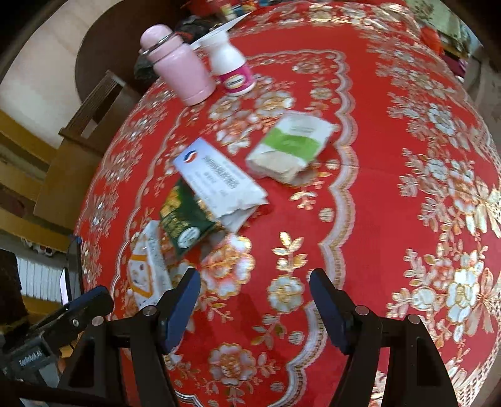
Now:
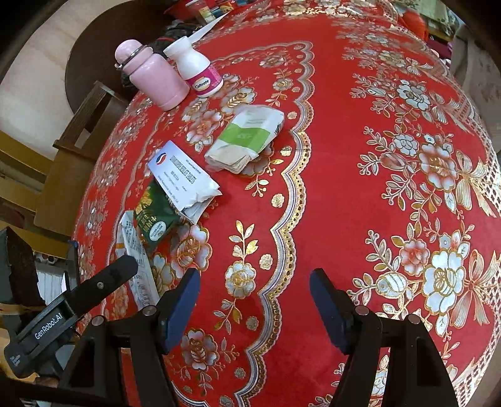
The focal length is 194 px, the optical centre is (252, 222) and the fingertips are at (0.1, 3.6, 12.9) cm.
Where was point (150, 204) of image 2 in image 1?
[178, 206]
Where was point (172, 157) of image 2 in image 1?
[205, 157]
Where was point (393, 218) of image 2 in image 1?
[426, 238]
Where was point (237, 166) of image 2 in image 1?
[288, 175]
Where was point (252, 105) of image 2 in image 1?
[292, 111]
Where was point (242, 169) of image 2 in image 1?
[292, 178]
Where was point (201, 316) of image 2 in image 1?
[237, 330]
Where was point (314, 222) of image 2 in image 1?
[361, 239]
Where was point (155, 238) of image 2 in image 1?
[184, 245]
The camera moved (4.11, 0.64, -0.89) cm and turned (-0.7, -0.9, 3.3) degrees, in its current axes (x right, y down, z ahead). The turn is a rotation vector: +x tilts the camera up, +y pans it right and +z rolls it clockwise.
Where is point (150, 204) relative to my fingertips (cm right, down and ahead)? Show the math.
Match in image 1: (178, 206)
Lens distortion: too large to triangulate
Estimated depth ≈ 19.2 cm
Right of the camera ≈ -11.3 cm
Down from the camera ≈ -2.0 cm
From the fingertips = (right, down, depth) - fingertips = (-11.3, -2.0, 19.2) - (0.1, 3.6, 12.9) = (-11.4, -5.6, 6.3) cm
Is that point where the fingertips would close? no
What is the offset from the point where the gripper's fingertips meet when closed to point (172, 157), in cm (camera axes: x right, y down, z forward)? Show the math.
Match in image 1: (205, 157)
Lens distortion: too large to triangulate
Estimated depth ≈ 20.6 cm
Right of the camera ≈ -9.4 cm
Down from the camera ≈ -7.7 cm
From the fingertips = (right, down, depth) - fingertips = (-9.4, -7.7, 20.6) - (0.1, 3.6, 12.9) = (-9.5, -11.3, 7.7) cm
Is that point where the fingertips would close? no
